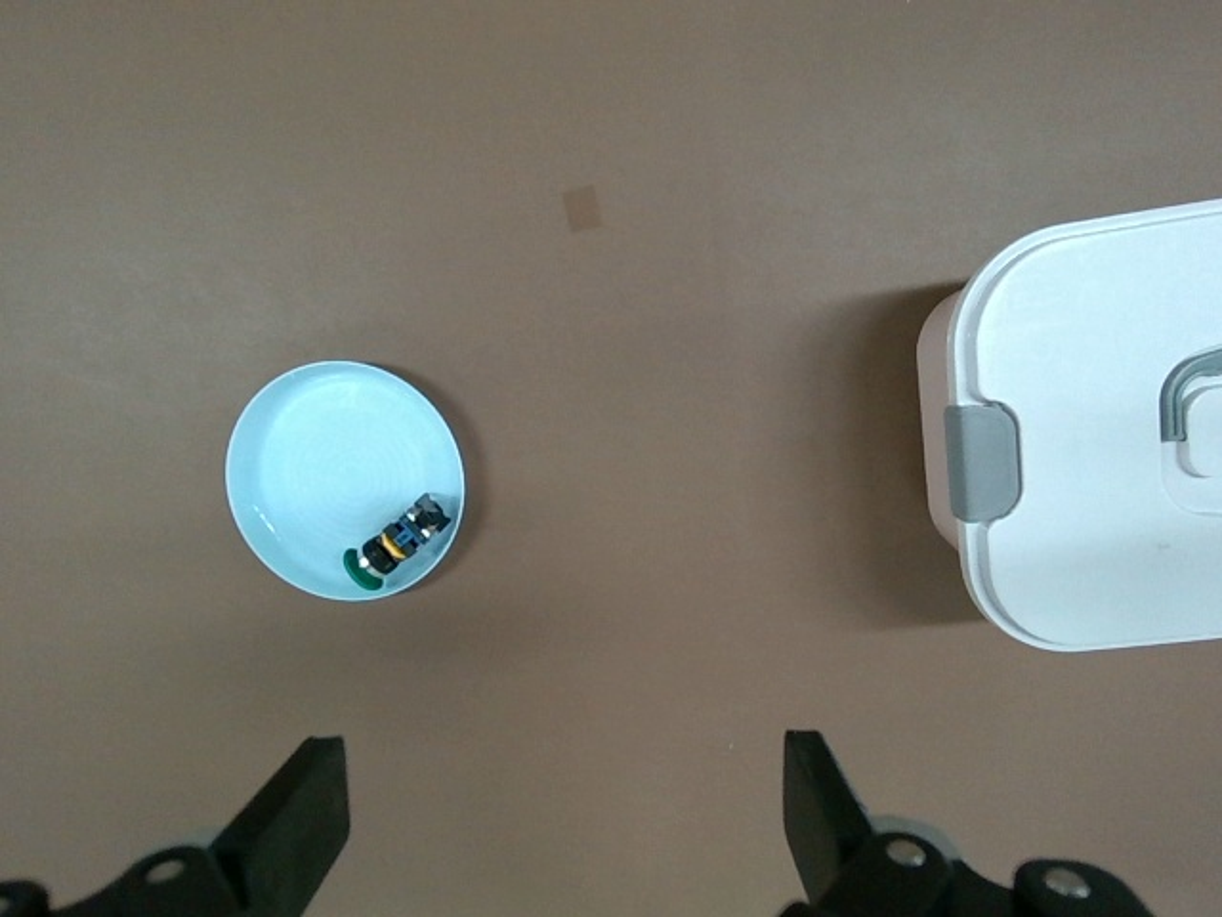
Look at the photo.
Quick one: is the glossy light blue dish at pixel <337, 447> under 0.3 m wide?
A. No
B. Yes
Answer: B.
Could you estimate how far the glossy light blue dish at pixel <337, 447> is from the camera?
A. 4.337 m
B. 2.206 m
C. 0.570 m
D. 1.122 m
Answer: C.
